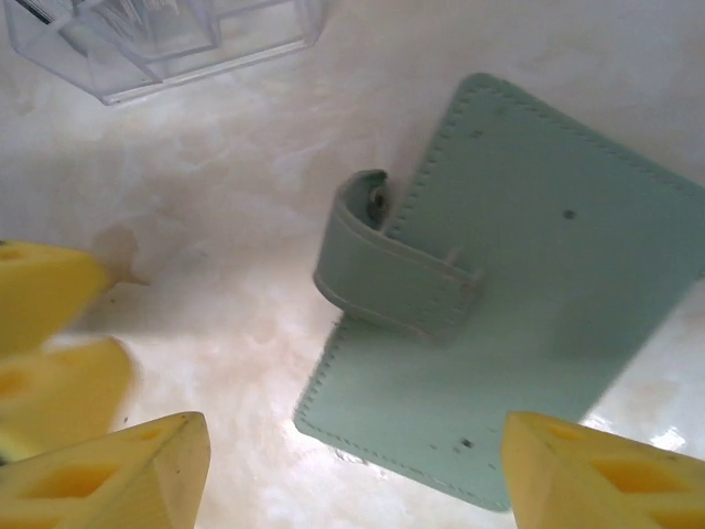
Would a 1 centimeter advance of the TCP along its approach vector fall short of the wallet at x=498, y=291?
yep
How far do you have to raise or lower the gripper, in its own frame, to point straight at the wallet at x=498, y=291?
Go 0.8 inches up.
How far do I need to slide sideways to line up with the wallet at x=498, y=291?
Roughly 1.4 inches right.
